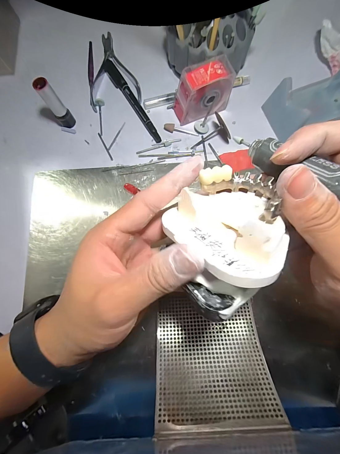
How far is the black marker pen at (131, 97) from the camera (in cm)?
26.5
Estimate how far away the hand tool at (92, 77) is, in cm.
27.6
